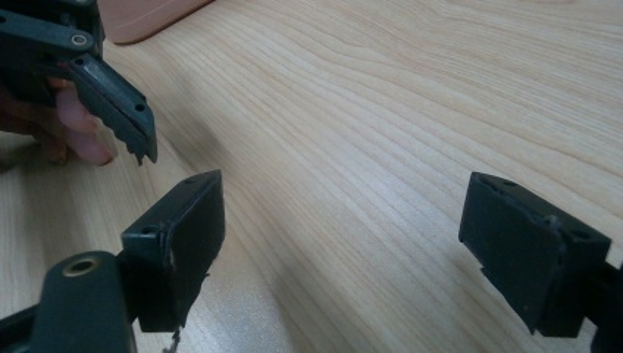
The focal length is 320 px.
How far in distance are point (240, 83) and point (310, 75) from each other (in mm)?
44

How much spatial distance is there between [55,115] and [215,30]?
12.4cm

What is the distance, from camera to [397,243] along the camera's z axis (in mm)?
114

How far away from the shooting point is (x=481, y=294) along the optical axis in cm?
9.9

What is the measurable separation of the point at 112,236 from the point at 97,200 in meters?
0.028

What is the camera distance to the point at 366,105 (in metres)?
0.159

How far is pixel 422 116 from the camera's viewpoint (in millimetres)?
146

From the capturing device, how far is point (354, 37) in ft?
0.641

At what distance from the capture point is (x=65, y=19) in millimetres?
123

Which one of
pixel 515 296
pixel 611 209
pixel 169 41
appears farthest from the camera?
pixel 169 41

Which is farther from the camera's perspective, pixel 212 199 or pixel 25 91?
pixel 25 91

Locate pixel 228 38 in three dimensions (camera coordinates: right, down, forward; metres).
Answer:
(-0.059, -0.098, 0.228)

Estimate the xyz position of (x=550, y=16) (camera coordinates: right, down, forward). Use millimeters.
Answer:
(127, -84, 168)

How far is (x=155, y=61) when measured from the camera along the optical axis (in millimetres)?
232

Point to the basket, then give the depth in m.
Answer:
(147, 18), 0.246 m

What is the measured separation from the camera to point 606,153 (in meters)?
0.117

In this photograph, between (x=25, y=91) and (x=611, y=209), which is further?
(x=25, y=91)

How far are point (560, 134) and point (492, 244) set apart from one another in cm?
7.9
